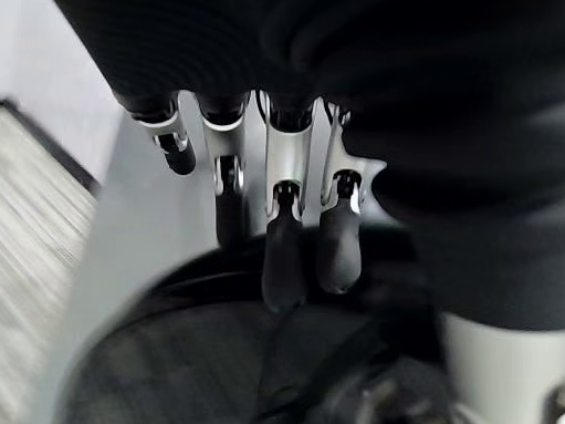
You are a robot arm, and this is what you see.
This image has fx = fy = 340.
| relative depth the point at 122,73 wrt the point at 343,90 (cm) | 2 |
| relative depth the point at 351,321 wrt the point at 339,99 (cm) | 6 |
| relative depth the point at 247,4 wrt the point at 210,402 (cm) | -7 |
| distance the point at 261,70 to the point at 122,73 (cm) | 3 |
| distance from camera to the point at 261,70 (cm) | 8 |
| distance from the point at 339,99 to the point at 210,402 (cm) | 12 |
